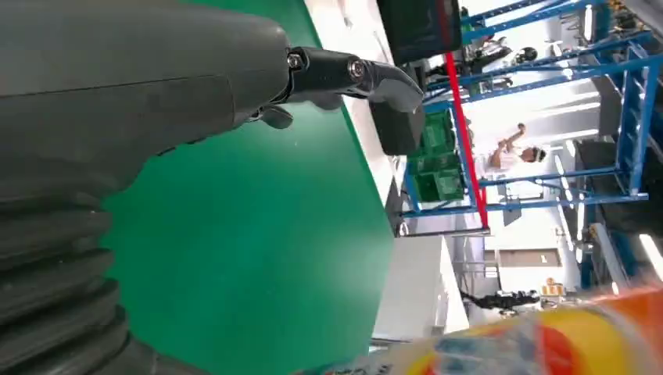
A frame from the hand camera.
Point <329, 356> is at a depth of 21.9 inches.
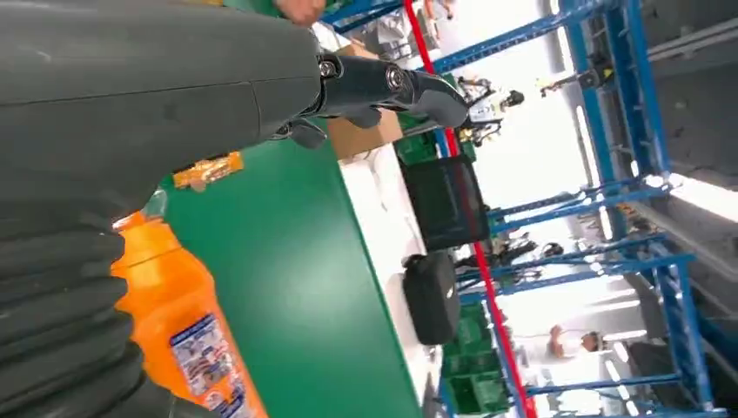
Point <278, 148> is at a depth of 23.6 inches.
